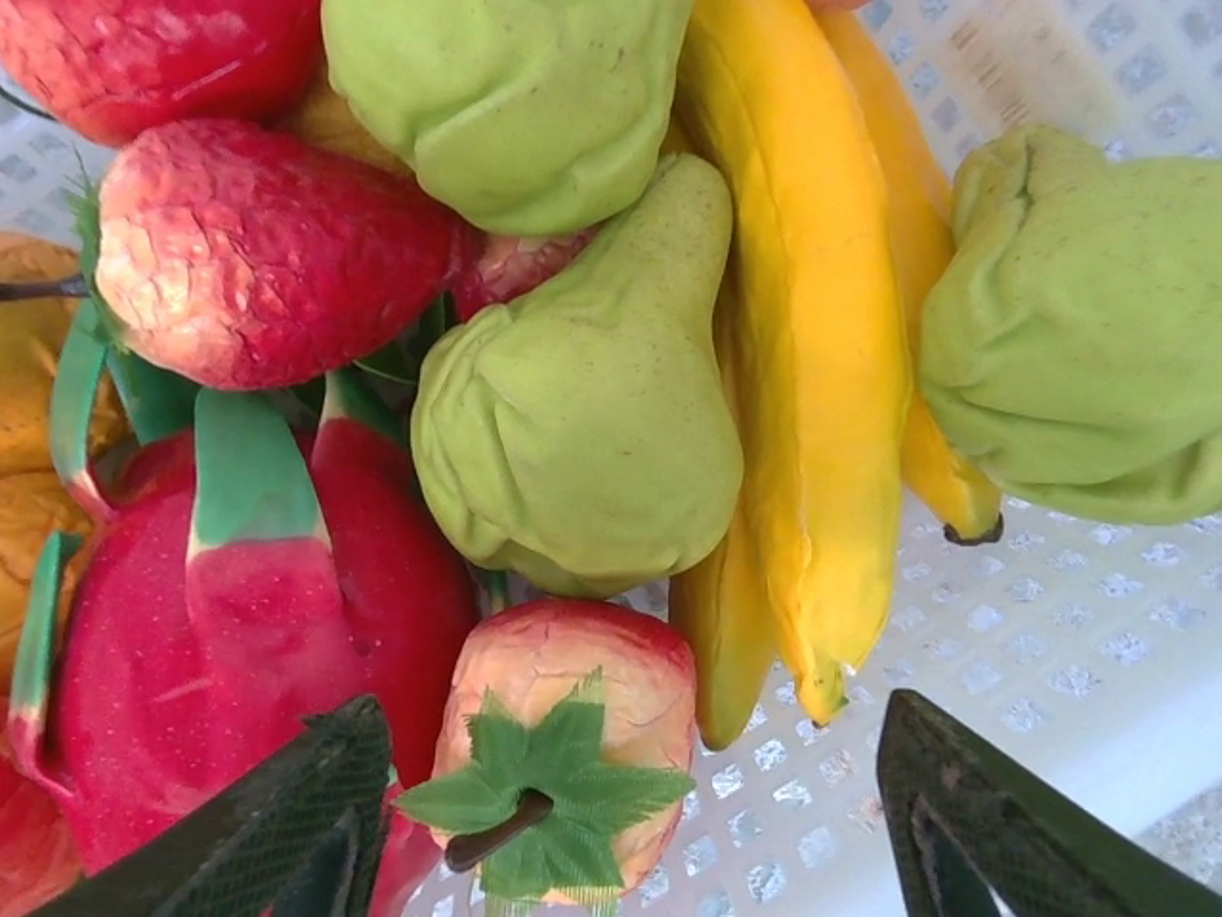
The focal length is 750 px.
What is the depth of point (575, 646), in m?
0.126
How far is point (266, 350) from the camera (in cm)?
13.6
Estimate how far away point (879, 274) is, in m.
0.138
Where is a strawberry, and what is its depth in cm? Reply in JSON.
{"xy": [121, 67], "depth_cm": 13.6}
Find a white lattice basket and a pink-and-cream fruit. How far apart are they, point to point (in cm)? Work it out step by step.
White lattice basket: pixel (1066, 639), depth ≈ 13.7 cm
Pink-and-cream fruit: pixel (558, 788), depth ≈ 11.4 cm
Offset in the image plane ≈ 9.4 cm
Depth offset = 13.7 - 11.4 = 2.3 cm
Distance = √(offset in the image plane² + depth offset²) = √(9.4² + 2.3²) = 9.7 cm
